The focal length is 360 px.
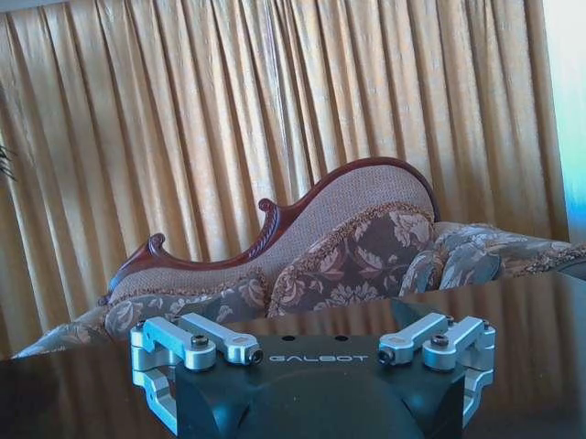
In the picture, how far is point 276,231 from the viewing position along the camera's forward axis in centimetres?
175.6

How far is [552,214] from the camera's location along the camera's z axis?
2.232 metres

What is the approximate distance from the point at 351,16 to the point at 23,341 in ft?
9.750

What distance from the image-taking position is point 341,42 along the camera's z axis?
2.212 meters

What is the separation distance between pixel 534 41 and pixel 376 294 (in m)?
1.946

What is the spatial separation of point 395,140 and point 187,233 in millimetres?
1450

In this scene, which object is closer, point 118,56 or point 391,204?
point 391,204

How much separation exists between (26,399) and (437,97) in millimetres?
2399

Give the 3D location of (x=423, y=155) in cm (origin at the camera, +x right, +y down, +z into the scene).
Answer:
(84.5, -41.6, 224.8)

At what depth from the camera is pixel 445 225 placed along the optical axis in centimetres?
156.6

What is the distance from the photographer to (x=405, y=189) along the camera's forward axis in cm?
165.6

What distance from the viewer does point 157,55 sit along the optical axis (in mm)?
2196

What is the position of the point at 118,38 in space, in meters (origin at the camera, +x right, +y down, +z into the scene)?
(-1.051, -1.131, 2.188)

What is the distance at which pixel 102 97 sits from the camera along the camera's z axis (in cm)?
222.2

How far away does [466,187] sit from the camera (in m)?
2.277

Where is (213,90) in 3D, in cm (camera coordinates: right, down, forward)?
(-46.6, -81.8, 221.1)

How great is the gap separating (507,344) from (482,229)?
1103 millimetres

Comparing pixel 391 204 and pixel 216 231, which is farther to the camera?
pixel 216 231

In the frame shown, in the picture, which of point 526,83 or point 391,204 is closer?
point 391,204

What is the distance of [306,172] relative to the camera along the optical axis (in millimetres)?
2252

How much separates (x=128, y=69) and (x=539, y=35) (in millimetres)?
2514
